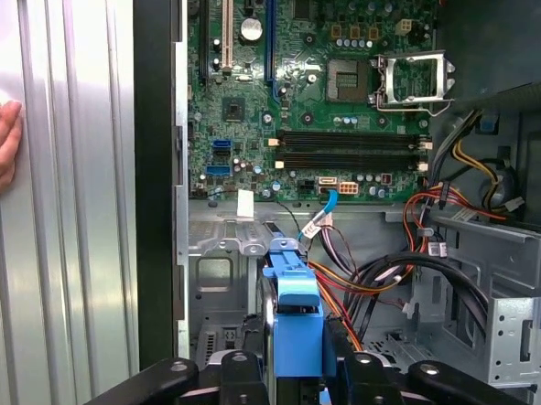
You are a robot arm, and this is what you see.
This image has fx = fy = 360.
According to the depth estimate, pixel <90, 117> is 35 centimeters from the camera.
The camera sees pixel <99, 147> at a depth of 35 centimeters.
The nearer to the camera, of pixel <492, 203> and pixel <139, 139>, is pixel <139, 139>.
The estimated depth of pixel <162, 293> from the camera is 19 centimeters.
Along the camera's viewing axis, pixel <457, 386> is 10 centimeters out.
